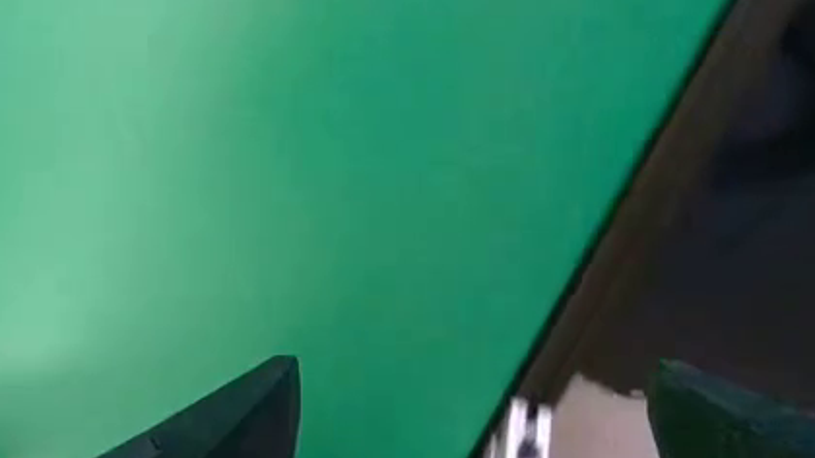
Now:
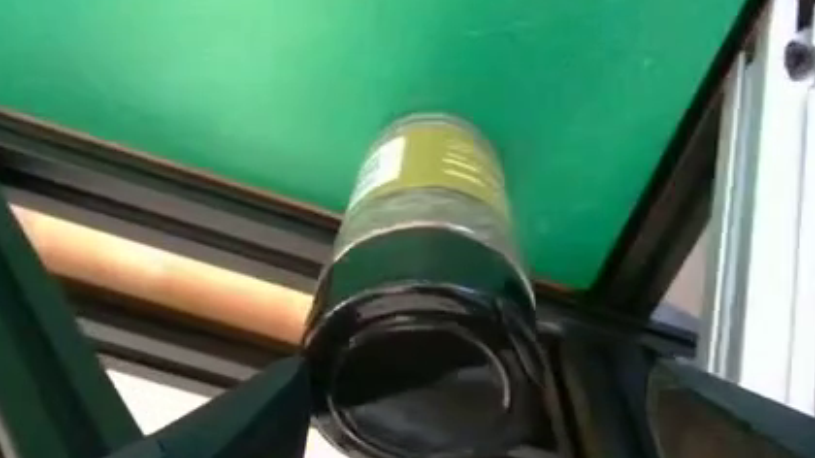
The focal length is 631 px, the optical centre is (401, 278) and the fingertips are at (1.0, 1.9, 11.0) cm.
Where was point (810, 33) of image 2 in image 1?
[535, 425]
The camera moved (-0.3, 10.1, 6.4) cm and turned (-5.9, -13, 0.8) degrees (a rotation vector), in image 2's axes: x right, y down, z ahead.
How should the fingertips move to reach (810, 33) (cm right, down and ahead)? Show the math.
In image 1: (535, 425)
Lens distortion: small
Corrected for the turn = (535, 425) rotated by (5.9, 13, -0.8) degrees = (693, 363)
Parallax in y = 363 - 33 = 330 px
Pixels from centre = 363 - 278 = 85 px
Depth = (focal length × move down - pixels from centre × move ahead) / parallax = (631 × 10.1 - 85 × 6.4) / 330 = (6373.1 - 544) / 330 = 5829.1 / 330 = 17.7 cm
Right of the camera = (x - centre x) × depth / focal length = (810 - 401) × 17.7 / 631 = 11.5 cm
Down from the camera = (y - centre y) × depth / focal length = (33 - 278) × 17.7 / 631 = -6.9 cm
Offset = (right, down, depth) - fingertips = (11.5, -6.9, 17.7) - (1.0, 1.9, 11.0) = (10.5, -8.8, 6.7) cm
Is that point where the fingertips would close? no
